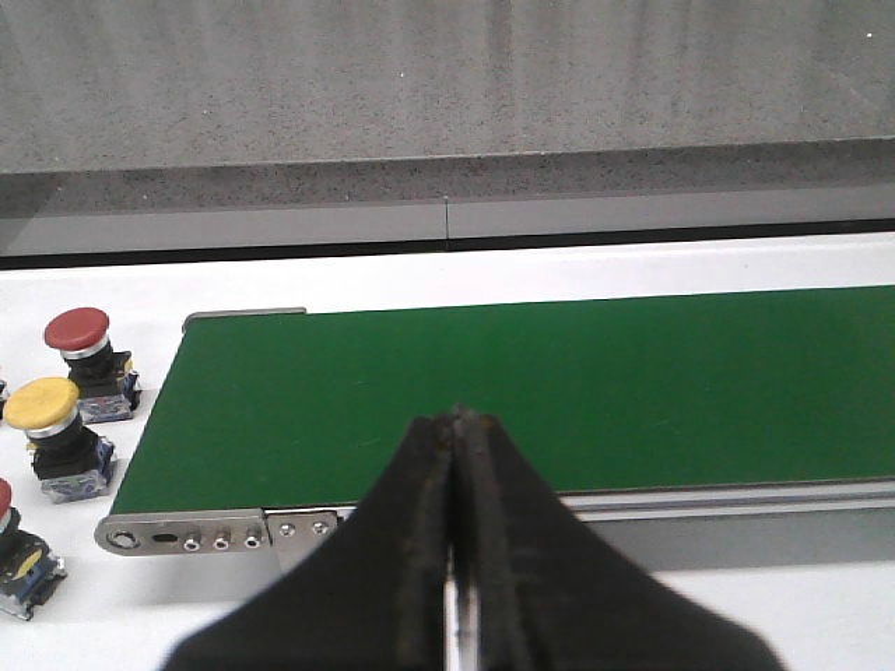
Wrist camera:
How wide does the red button at (79, 327) measure? approximately 3.7 cm
In this picture, how far from the camera is the yellow button at (45, 401)? approximately 38.4 cm
What is the distance between the yellow button at (45, 401) and the red button at (79, 327), measured point to point? approximately 6.4 cm
